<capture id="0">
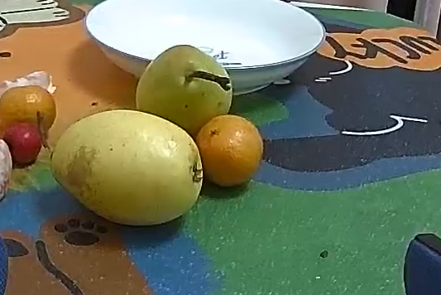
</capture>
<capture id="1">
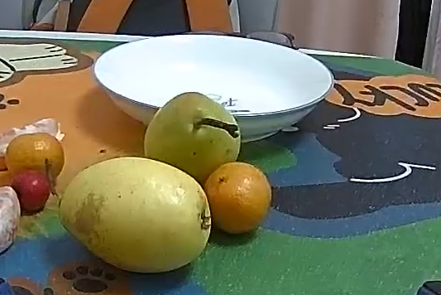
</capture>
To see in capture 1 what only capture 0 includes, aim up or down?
down

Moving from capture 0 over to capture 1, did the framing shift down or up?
up

